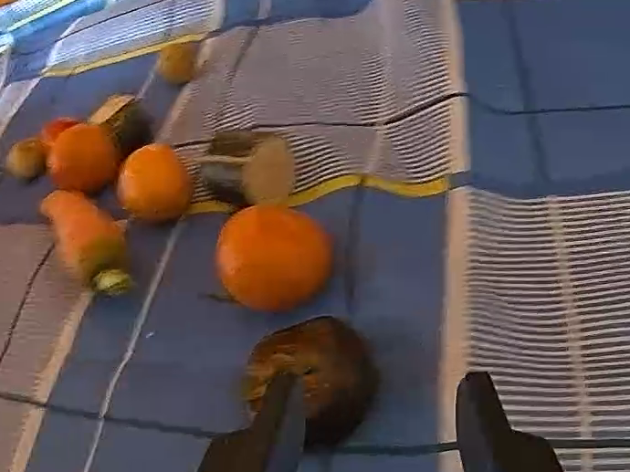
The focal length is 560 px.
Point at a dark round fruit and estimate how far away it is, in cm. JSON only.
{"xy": [328, 377], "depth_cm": 16.0}
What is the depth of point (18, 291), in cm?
24.6
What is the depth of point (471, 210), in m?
0.211
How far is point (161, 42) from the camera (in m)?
0.370
